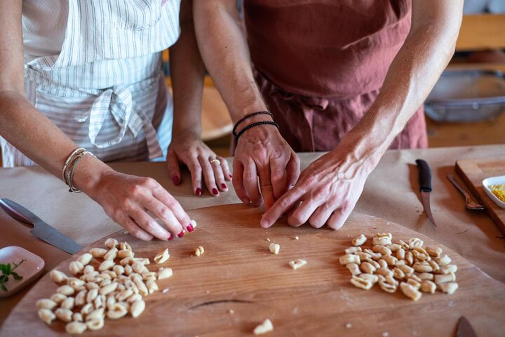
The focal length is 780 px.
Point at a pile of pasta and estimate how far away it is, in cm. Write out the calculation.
Position in the image: (399, 266)
Opposite edges: (341, 256), (455, 275)
Size in the image = √((455 - 341)² + (275 - 256)²) = 116 px
Actual size ≈ 16.8 cm
Distance from the camera = focal length · actual size / size in the image = 780 · 16.8 / 116 = 113.0 cm
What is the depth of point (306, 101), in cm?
149.7
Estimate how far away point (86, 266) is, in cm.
113.1
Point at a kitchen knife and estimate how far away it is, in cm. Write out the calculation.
Position in the image: (425, 187)
Opposite edges: (421, 159), (433, 225)
Size in the image = √((433 - 421)² + (225 - 159)²) = 67 px
Actual size ≈ 11.7 cm
Distance from the camera = focal length · actual size / size in the image = 780 · 11.7 / 67 = 136.2 cm
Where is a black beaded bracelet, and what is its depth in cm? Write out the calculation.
Position in the image: (253, 126)
Opposite edges: (235, 136), (275, 121)
Size in the image = √((275 - 235)² + (136 - 121)²) = 43 px
Actual size ≈ 7.2 cm
Distance from the camera = focal length · actual size / size in the image = 780 · 7.2 / 43 = 130.6 cm
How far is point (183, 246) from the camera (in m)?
1.184
